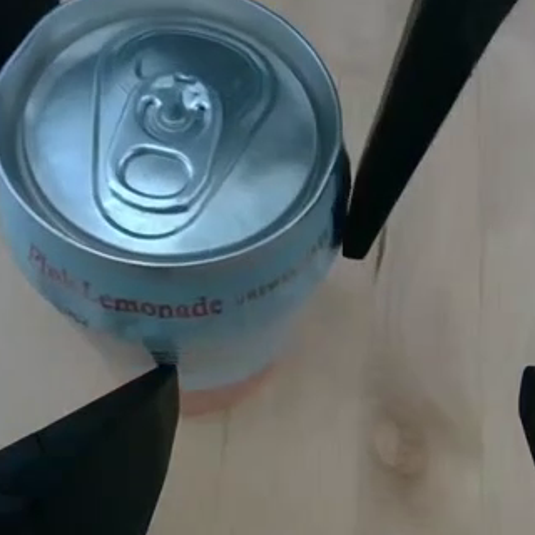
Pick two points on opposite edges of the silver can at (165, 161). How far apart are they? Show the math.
Actual size ≈ 6.3 cm
Endpoints: (7, 63), (330, 263)
Size in pixels = √((330 - 7)² + (263 - 63)²) = 380 px
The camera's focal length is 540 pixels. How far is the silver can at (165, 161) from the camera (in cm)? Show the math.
Distance from the camera = focal length · actual size / size in pixels = 540 · 6.3 / 380 = 9.0 cm
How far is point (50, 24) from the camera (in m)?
0.090
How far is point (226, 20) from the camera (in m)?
0.095
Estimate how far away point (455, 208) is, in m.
0.232
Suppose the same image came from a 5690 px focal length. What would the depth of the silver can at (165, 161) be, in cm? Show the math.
Distance from the camera = focal length · actual size / size in pixels = 5690 · 6.3 / 380 = 94.3 cm
